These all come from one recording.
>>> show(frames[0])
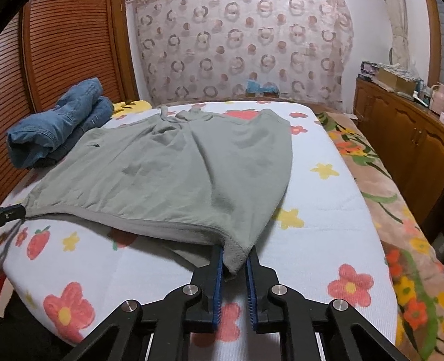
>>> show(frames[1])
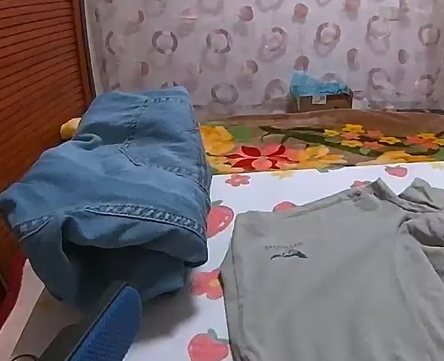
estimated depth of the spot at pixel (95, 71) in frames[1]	218.0 cm
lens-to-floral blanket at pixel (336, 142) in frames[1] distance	129.5 cm
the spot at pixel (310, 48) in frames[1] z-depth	200.1 cm
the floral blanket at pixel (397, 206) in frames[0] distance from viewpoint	44.3 cm
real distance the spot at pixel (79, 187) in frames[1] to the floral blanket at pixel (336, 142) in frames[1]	115.2 cm
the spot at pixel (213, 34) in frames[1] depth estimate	202.3 cm
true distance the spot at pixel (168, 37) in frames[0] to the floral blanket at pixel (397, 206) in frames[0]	232.1 cm
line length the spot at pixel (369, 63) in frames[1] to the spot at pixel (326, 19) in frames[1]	35.3 cm
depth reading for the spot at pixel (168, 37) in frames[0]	171.8 cm
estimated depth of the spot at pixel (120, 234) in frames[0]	17.3 cm
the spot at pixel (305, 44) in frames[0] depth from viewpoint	154.1 cm
